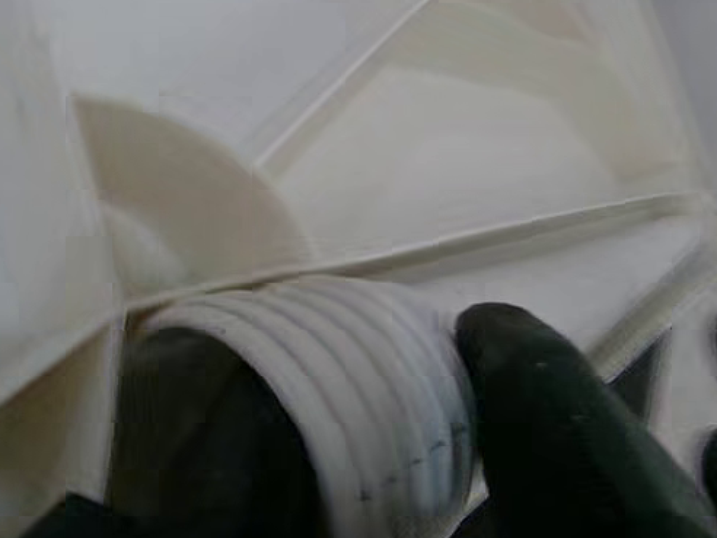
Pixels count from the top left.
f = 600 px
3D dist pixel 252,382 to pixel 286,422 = 0.6 centimeters
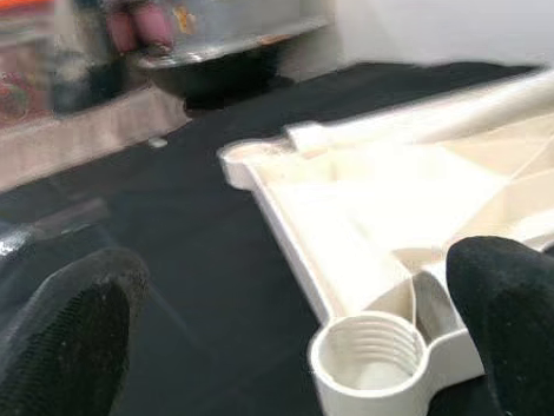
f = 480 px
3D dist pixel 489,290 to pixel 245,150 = 42.8 centimeters
